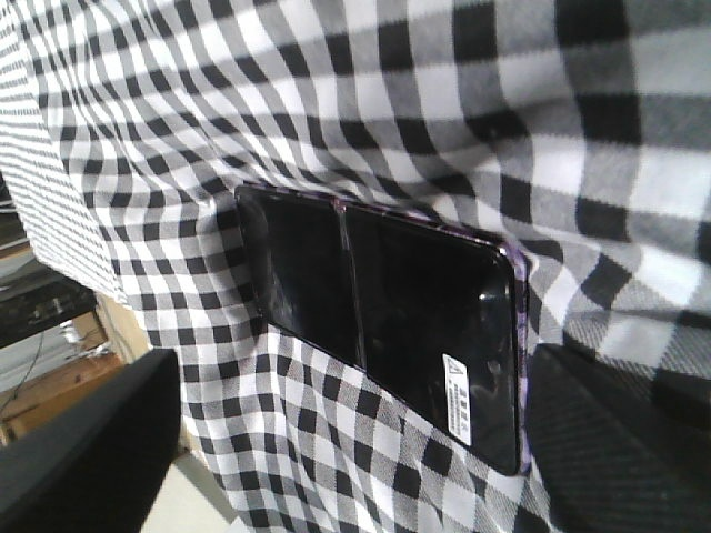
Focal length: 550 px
What is the two-direction offset between the gripper axis and the white sticker? Answer: 2.8 cm right and 2.5 cm down
Along the line the hand is pointing, how far ahead of the fingertips does the white sticker lie? Answer: Approx. 3.1 cm
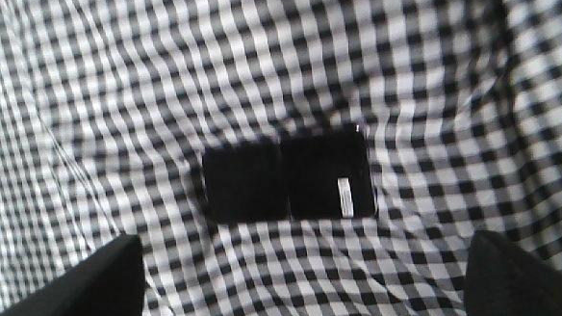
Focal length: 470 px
Along the line the hand is pointing, how far ahead of the fingertips does the phone near x=289, y=181 lie? Answer: Approx. 27.7 cm
